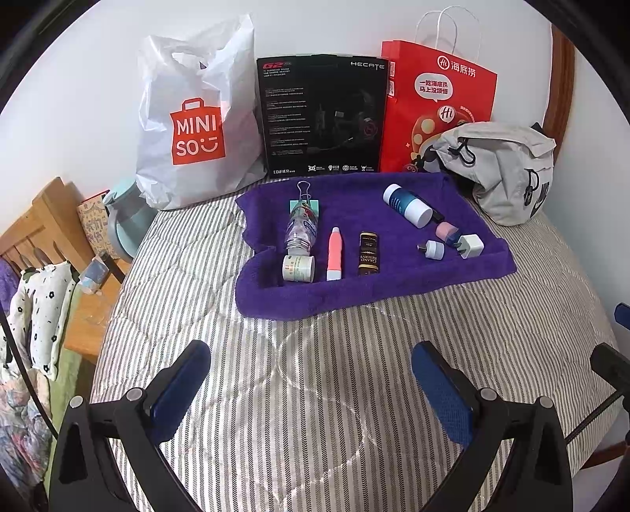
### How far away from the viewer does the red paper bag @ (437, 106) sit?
Depth: 29.8 cm.

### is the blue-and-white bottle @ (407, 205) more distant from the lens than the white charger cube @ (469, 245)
yep

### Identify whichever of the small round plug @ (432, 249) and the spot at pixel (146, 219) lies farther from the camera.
It would be the spot at pixel (146, 219).

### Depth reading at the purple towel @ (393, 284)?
I'd say 23.9 cm.

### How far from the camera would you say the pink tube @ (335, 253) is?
The depth is 28.6 cm.

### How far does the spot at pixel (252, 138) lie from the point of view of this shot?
It's roughly 35.3 cm from the lens.

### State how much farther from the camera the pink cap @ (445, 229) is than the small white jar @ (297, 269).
The gap is 4.5 cm.

